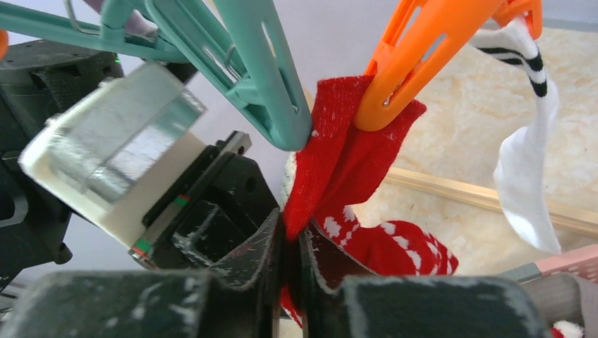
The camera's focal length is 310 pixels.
How far do the fingertips need to slide left or right to match up with the orange clip near (416, 64), in cm? Number only. Count right as positive.
Answer:
4.4
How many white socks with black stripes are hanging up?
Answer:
One
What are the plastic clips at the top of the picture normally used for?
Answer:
Hanging up laundry to dry
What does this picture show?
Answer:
A robot gripper is at a red and white cloth item hanging from plastic clips, with a striped white sock hanging to the right.
